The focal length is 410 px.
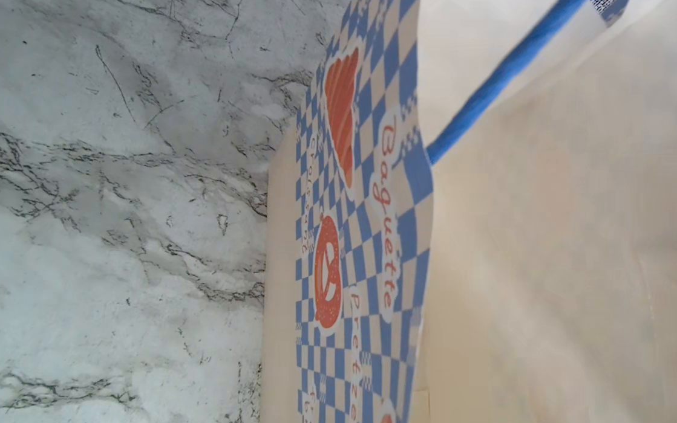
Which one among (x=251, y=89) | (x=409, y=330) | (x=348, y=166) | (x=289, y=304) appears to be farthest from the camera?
(x=251, y=89)

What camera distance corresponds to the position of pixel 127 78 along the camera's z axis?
1.099ft

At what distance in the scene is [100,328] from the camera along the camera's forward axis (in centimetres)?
29.3

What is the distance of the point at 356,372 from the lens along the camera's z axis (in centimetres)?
11.4

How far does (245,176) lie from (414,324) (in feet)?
0.931

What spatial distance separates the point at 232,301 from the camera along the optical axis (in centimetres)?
32.2

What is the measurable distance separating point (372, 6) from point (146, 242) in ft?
0.821

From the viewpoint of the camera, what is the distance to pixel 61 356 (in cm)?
28.3

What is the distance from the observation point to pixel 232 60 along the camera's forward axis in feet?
1.203

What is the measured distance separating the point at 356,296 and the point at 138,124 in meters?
0.274

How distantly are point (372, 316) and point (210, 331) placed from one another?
0.238 m

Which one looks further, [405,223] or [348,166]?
[348,166]

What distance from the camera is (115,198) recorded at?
12.33 inches

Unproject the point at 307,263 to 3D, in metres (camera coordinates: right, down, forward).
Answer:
(-0.012, 0.022, 0.181)

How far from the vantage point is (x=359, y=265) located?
0.120 meters

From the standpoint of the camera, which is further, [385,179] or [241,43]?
[241,43]

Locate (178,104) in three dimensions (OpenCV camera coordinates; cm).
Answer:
(-12.4, -7.8, 34.3)

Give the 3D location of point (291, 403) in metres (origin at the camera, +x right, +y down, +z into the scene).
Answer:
(-0.021, 0.087, 0.194)

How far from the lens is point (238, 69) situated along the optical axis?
36.7 centimetres

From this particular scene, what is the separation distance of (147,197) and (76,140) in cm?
5.8

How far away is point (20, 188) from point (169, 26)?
0.515ft

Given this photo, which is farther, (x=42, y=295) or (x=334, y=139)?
(x=42, y=295)

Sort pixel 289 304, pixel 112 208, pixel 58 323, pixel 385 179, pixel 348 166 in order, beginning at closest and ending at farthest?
1. pixel 385 179
2. pixel 348 166
3. pixel 289 304
4. pixel 58 323
5. pixel 112 208
